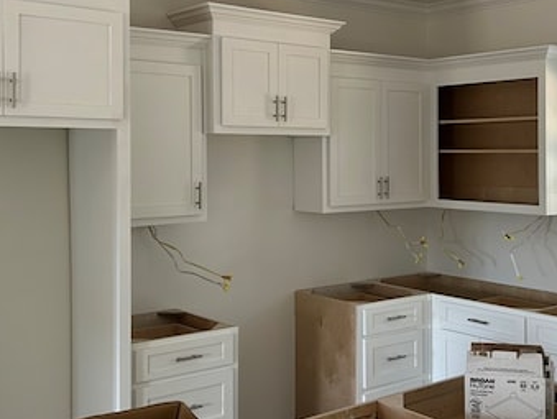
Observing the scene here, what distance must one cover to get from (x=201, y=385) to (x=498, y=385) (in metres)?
1.80

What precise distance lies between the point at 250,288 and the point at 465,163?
1479 millimetres

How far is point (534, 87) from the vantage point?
4234 millimetres

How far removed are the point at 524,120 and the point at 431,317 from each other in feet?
4.10

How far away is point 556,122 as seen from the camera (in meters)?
4.19

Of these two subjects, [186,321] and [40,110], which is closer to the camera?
[40,110]

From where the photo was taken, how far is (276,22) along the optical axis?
13.3 ft

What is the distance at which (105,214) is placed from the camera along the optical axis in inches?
139

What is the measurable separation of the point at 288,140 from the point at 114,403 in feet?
5.98

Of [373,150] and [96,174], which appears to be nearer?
[96,174]

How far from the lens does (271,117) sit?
4.08m

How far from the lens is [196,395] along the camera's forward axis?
12.4 feet

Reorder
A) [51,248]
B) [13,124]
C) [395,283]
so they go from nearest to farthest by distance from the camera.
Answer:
[13,124], [51,248], [395,283]

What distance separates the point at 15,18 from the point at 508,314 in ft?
8.92

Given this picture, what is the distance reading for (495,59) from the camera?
4.37 meters

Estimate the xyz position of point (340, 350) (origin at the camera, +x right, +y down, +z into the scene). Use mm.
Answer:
(348, 776, 4450)

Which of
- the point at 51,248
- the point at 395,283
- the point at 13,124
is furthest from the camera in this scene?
the point at 395,283

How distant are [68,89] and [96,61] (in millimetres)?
162

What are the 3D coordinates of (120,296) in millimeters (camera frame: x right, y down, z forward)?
(-656, 362, 3489)

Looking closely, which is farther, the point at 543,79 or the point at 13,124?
the point at 543,79

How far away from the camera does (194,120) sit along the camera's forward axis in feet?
12.8

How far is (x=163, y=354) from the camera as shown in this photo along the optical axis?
368 centimetres

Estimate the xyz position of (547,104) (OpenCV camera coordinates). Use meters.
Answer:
(1.44, -0.56, 4.15)
